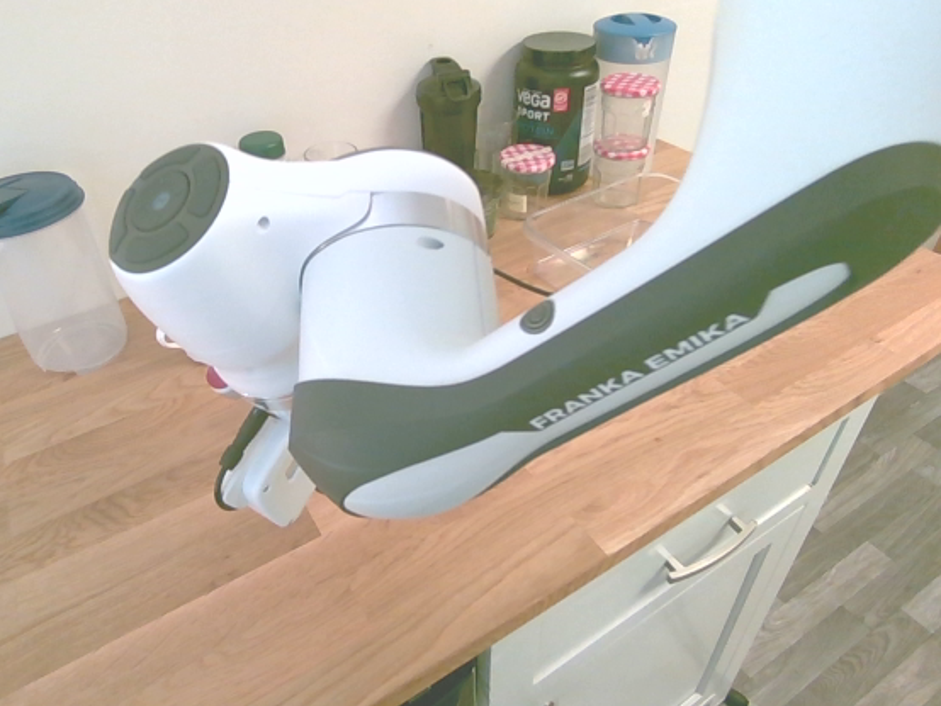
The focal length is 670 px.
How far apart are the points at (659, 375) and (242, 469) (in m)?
0.273
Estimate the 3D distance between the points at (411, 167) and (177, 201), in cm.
10.5
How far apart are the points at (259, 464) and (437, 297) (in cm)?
20.0
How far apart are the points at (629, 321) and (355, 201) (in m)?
0.138
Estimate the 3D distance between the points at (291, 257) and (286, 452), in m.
0.164
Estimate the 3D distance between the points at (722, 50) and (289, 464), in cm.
34.0
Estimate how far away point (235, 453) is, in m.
0.407
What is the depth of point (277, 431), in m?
0.425
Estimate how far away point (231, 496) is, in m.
0.417
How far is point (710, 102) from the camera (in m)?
0.212
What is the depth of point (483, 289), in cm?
29.6
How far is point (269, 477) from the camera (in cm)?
41.9
